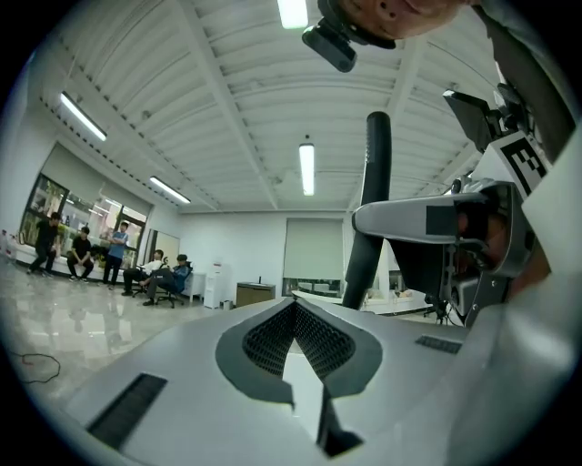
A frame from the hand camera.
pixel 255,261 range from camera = 11.2 ft
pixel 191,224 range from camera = 12.6 ft
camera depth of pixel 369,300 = 9.6 ft
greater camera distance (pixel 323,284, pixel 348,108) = pixel 323,284
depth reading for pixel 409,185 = 7.9 ft
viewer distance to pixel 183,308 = 7.3 ft
